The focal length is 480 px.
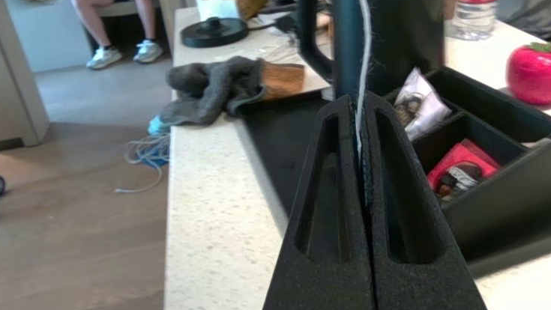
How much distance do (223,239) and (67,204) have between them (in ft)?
6.083

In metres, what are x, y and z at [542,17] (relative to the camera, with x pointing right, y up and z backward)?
(0.622, 0.319, -1.059)

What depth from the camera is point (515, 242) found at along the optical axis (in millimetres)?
368

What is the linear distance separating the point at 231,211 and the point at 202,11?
664 millimetres

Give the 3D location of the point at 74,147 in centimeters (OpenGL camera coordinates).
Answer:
(-102.1, 4.2, -257.6)

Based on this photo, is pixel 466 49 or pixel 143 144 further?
pixel 143 144

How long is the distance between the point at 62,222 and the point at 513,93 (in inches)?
72.66

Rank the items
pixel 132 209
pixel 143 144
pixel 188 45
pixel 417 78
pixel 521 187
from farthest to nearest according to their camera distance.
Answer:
pixel 143 144
pixel 132 209
pixel 188 45
pixel 417 78
pixel 521 187

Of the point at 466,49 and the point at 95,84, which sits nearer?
the point at 466,49

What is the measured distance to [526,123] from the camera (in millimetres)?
378

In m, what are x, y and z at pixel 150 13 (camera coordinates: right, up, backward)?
(-0.895, 1.021, -3.537)

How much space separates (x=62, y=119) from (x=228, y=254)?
279.4 centimetres

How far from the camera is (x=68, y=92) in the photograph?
3349 mm

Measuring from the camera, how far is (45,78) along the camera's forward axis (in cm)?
369.6

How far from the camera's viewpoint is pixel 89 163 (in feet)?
7.861

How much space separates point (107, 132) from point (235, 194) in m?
2.339

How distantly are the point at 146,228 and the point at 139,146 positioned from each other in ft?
2.309

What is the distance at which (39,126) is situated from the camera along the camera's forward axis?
2.640 m

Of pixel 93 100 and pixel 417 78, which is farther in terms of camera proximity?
pixel 93 100

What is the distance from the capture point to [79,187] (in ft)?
7.265

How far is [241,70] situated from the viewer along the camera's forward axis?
0.677 meters

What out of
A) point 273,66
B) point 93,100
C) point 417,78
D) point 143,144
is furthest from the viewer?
point 93,100

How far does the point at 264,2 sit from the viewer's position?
3.580 ft
